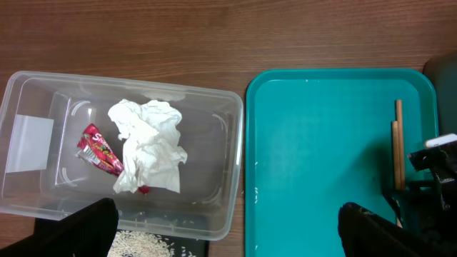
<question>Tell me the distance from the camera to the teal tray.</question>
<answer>Approx. 0.387 metres.</answer>
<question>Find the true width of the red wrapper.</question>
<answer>Approx. 0.043 metres.</answer>
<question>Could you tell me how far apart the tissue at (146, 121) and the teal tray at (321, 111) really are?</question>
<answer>Approx. 0.282 metres.</answer>
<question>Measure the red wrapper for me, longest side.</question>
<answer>Approx. 0.072 metres.</answer>
